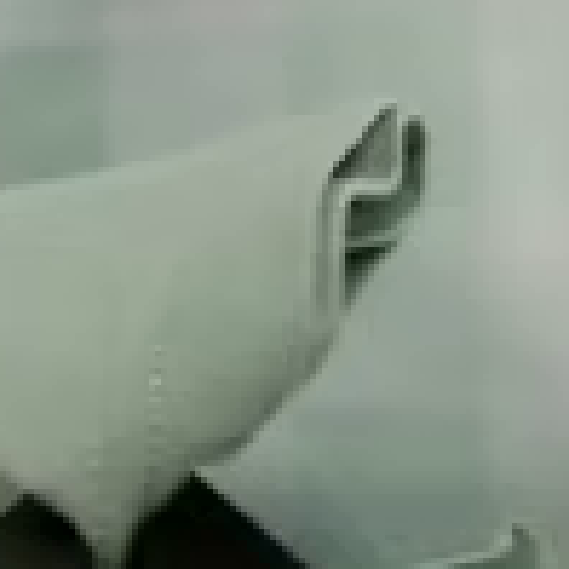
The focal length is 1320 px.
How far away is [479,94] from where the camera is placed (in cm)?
25.7

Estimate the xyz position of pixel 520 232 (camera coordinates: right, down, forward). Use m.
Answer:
(0.044, -0.010, 0.257)

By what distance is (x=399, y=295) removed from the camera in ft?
0.873

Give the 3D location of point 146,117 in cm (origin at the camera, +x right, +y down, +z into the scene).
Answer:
(-2.9, -3.5, 27.4)

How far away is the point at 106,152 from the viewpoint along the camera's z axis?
277 mm

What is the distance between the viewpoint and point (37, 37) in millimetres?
279

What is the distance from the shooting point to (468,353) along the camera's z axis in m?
0.262

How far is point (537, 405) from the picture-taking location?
0.854ft

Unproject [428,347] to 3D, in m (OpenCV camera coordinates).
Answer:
(0.028, 0.012, 0.264)

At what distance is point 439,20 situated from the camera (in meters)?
0.257

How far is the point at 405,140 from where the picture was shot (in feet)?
0.860

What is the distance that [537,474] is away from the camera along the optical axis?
0.262 metres
